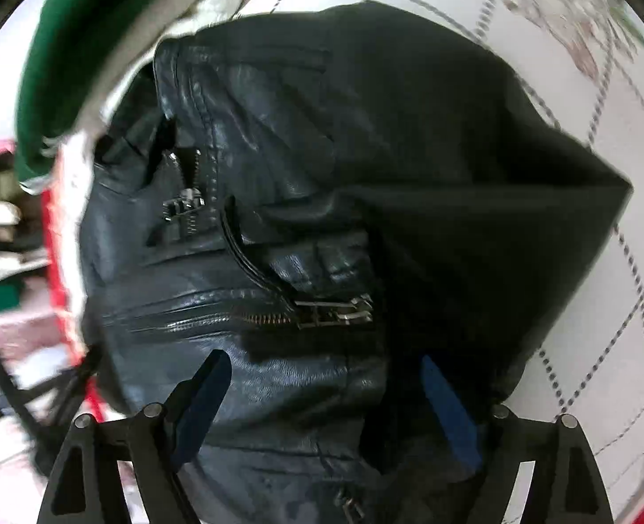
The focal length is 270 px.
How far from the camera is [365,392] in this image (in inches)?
3.52

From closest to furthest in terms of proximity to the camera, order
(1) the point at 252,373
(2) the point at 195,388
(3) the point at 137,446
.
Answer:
(3) the point at 137,446 → (2) the point at 195,388 → (1) the point at 252,373

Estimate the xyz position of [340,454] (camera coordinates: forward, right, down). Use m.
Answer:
(0.090, 0.007, 0.077)

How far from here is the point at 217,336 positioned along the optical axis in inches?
4.22

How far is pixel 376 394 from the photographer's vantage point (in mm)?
89

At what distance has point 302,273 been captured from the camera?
0.093m

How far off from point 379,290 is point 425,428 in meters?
0.058

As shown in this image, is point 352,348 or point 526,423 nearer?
point 526,423

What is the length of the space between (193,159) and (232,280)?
0.062 metres

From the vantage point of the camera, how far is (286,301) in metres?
0.094

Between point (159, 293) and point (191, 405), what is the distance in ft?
0.224

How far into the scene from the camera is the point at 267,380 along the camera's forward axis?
3.98 inches

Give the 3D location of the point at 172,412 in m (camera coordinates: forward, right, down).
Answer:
(0.060, -0.043, 0.042)

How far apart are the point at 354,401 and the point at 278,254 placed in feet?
0.196

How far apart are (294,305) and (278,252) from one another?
0.063 ft

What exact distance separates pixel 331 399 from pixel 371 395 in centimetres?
1.5

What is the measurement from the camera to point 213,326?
0.107 meters

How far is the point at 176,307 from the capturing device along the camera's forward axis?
113 mm

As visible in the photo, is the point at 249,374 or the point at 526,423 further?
the point at 249,374

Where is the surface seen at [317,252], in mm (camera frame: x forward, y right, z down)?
(91, -1, -3)

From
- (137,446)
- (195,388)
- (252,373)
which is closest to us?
(137,446)

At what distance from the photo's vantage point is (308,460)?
9.4 cm
